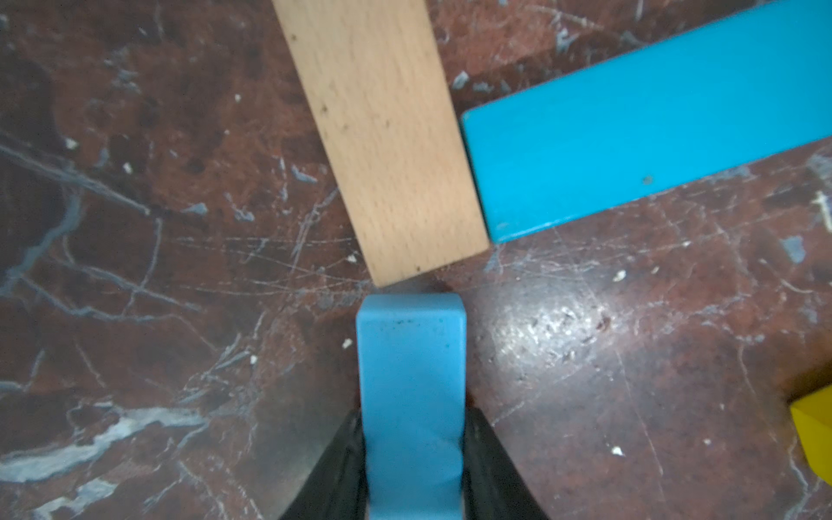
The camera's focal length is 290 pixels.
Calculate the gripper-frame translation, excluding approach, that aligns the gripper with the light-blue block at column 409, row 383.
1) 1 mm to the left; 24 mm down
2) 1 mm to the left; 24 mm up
2) 1 mm to the left; 24 mm up

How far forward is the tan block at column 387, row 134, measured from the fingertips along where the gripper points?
8 mm.

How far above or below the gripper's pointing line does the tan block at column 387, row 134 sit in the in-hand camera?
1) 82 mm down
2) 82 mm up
2) 82 mm up

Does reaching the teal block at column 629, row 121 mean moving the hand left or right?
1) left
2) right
2) right

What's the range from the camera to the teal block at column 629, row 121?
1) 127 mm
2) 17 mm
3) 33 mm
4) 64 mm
4) 64 mm

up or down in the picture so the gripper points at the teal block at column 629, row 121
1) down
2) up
2) up

